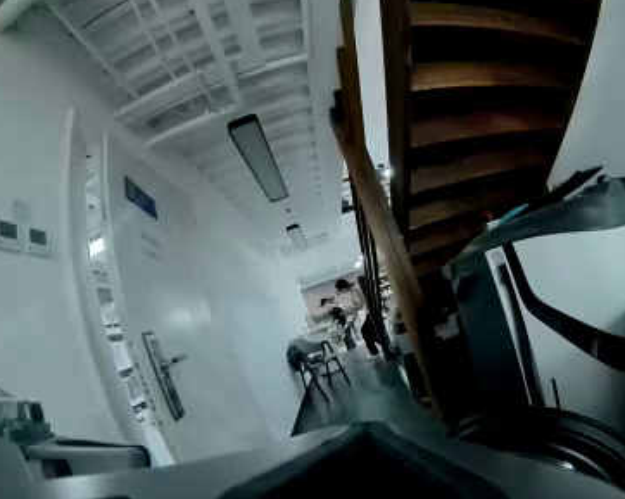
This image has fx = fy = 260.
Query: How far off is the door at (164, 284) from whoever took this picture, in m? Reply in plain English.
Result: I'd estimate 1.33 m.
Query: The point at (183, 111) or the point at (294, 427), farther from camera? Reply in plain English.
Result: Probably the point at (294, 427).
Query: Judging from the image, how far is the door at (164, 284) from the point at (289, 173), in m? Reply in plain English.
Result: ~1.92 m
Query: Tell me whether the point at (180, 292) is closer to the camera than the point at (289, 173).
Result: yes
